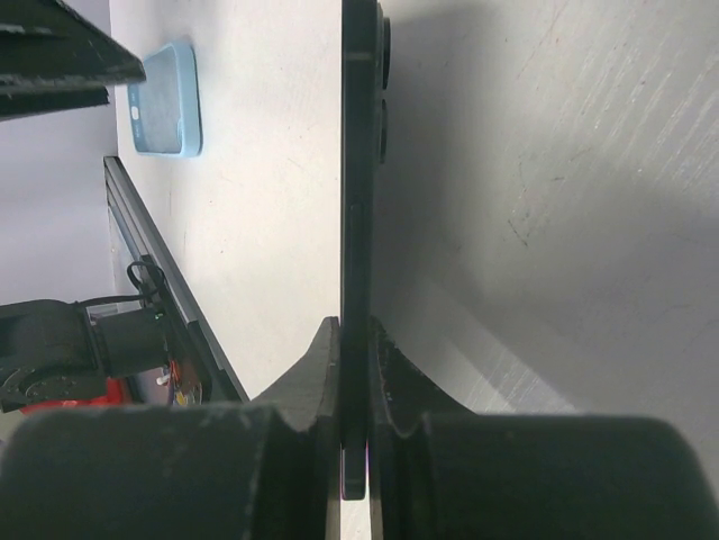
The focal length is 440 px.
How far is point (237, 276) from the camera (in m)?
0.294
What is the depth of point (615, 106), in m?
0.099
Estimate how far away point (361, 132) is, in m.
0.096
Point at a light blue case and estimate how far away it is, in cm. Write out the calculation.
Location: (163, 101)
Endpoints: (159, 50), (168, 155)
Size in the image = √((168 - 159)² + (155 - 50)²) = 105 px
Actual size ≈ 7.6 cm
Distance = focal length × actual size / size in the image = 440 × 7.6 / 105 = 31.8 cm
